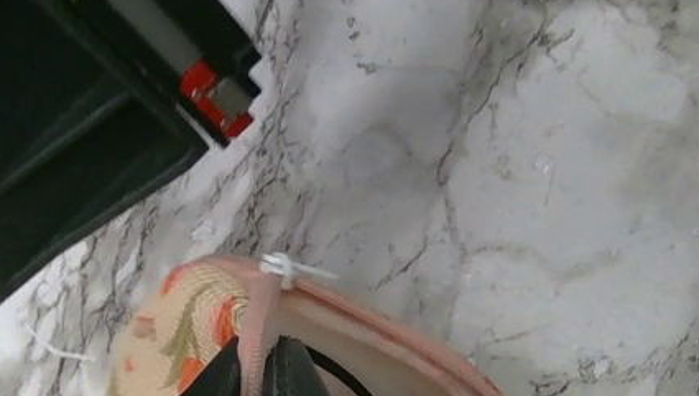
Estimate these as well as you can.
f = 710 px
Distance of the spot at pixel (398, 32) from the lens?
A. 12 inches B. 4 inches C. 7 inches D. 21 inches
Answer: A. 12 inches
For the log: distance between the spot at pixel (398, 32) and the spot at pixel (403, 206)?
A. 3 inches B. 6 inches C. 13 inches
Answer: A. 3 inches
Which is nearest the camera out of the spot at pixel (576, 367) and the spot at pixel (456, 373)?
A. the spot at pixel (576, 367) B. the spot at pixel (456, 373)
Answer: B. the spot at pixel (456, 373)
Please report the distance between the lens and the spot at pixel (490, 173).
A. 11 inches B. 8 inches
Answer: A. 11 inches
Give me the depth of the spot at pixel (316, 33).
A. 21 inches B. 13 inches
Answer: B. 13 inches
